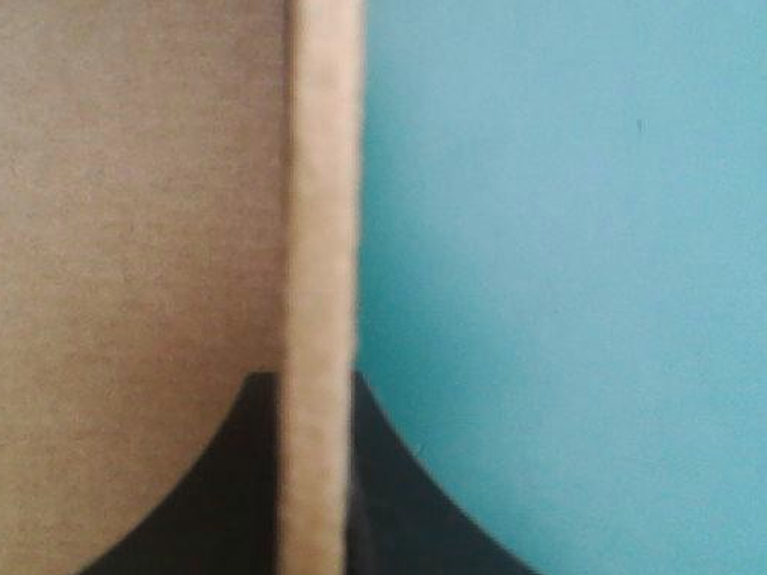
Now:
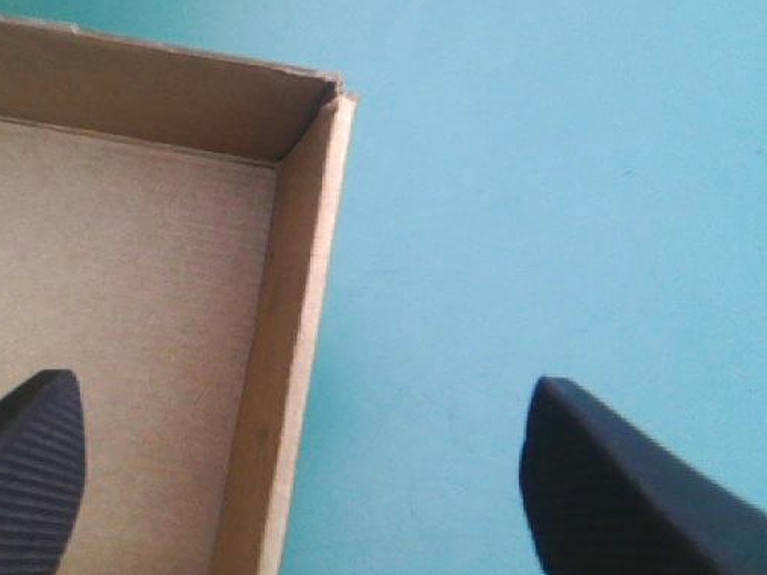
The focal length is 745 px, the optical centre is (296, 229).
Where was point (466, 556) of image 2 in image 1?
hidden
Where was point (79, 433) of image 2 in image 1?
on the gripper
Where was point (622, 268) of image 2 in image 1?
[590, 247]
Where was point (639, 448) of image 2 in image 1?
on the gripper
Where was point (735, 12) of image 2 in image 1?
out of view
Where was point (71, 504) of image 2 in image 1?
on the gripper
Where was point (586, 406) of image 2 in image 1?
on the gripper
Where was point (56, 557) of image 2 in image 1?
on the gripper
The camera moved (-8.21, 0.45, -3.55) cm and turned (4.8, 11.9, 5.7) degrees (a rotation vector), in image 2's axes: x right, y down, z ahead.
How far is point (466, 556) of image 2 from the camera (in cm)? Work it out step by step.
In image 1: hidden, so can't triangulate
Estimated depth ≈ 27.5 cm
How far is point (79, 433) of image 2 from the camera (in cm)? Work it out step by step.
In image 1: it moves with the camera, so can't triangulate
Estimated depth ≈ 12.0 cm
